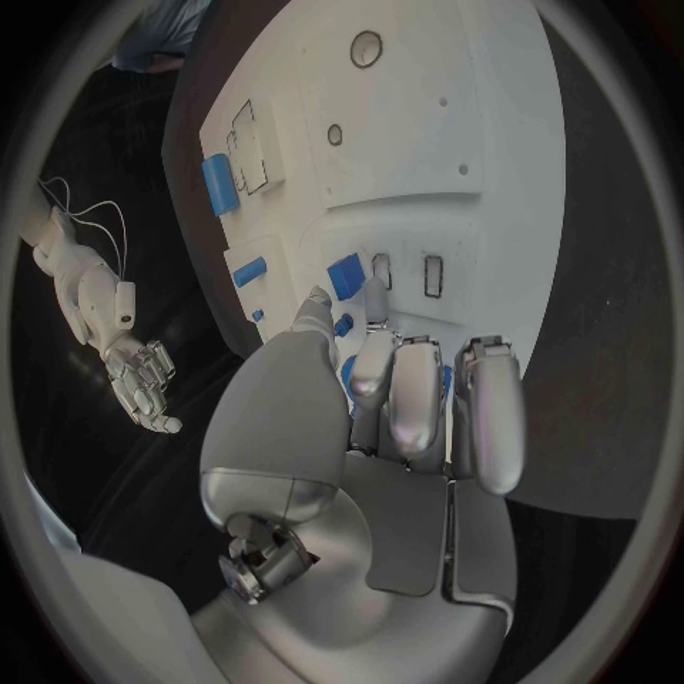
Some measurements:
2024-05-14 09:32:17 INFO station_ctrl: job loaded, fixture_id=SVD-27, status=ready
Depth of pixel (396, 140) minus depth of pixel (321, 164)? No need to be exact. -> -0.03 m
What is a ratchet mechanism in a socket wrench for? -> It lets the handle swing back freely so you can keep turning a fastener in one direction without lifting the wrench off.
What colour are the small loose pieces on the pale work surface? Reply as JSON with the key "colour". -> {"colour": "blue"}
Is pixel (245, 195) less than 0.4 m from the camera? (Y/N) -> Y
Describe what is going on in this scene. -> A silvery robotic hand reaches over a pale table holding white panels with cut-out openings and several blue pieces. Another robotic hand hangs off to the left over a dark floor, and part of a person can be seen at the top left.
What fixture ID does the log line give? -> The log line gives the fixture ID as SVD-27.
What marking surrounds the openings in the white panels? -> The openings have dark outlines drawn around their edges.
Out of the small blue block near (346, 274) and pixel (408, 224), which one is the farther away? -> the small blue block near (346, 274)
